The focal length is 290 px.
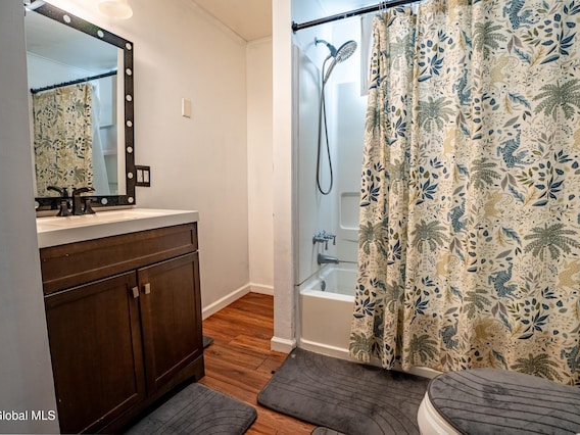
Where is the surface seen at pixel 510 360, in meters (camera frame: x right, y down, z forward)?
(1.09, 0.71, 1.49)

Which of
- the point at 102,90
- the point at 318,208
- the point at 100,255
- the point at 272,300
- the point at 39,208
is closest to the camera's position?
the point at 100,255

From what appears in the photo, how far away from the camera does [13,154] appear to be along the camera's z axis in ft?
1.95

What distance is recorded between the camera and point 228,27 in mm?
2517

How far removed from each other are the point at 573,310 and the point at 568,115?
2.91ft

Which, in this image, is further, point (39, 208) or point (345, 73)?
point (345, 73)

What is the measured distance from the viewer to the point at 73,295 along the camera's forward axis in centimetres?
104

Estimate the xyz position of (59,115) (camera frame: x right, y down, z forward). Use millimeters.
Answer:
(-1163, -513, 1438)

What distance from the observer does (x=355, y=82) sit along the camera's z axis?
2498 mm

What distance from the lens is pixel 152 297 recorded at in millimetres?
1353

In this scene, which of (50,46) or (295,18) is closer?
(50,46)

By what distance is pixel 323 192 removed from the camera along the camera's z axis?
2400mm

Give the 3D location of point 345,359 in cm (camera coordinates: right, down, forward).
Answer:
(35, 89, 185)

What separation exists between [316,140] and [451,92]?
0.96 m

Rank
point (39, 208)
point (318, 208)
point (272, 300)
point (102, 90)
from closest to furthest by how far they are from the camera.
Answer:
point (39, 208), point (102, 90), point (318, 208), point (272, 300)

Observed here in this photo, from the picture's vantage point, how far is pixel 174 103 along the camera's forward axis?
81.1 inches

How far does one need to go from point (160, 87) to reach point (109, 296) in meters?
1.45

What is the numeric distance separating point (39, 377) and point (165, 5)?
2233 mm

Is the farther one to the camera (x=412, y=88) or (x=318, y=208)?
(x=318, y=208)

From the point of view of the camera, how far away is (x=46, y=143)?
4.55 feet

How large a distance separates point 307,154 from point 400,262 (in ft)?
3.14

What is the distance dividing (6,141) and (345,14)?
1.76 m

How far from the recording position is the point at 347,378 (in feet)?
5.51
